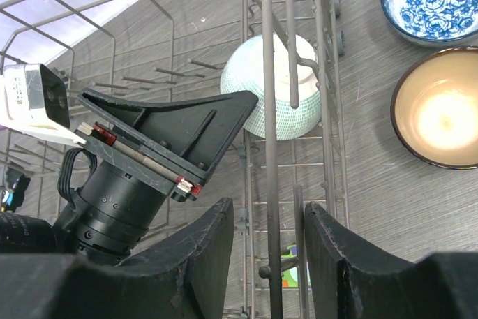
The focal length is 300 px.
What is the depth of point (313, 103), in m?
0.244
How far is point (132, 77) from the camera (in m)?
0.477
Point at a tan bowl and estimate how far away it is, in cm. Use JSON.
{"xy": [463, 104], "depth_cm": 29.8}
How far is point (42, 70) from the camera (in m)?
0.218
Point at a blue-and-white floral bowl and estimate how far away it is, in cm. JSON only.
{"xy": [435, 22], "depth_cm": 32.4}
